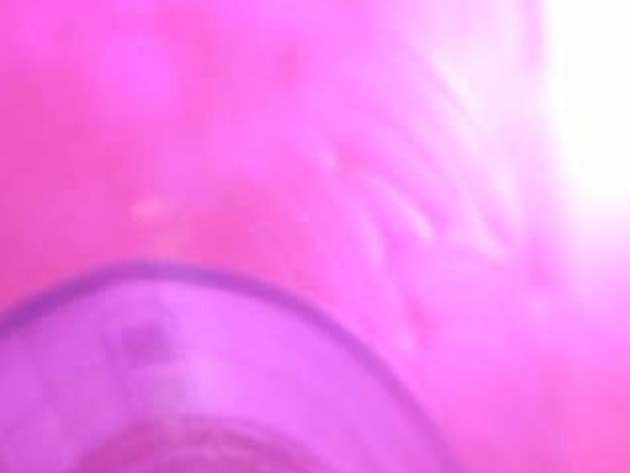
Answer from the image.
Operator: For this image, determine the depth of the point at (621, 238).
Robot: 33.9 centimeters
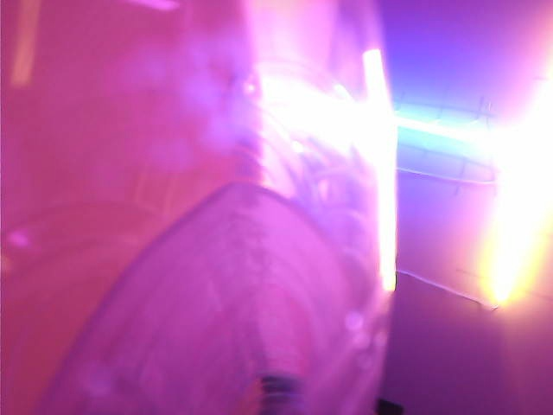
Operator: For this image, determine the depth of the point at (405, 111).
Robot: 163.9 centimeters
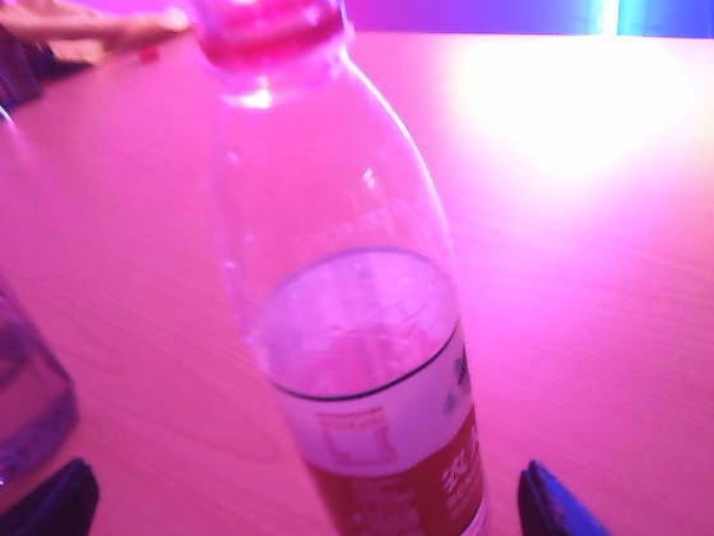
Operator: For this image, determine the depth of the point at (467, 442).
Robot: 18.8 centimeters
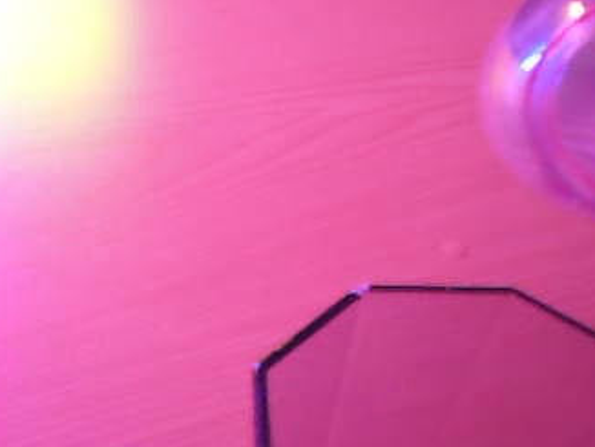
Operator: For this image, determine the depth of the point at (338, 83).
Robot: 46.2 centimeters
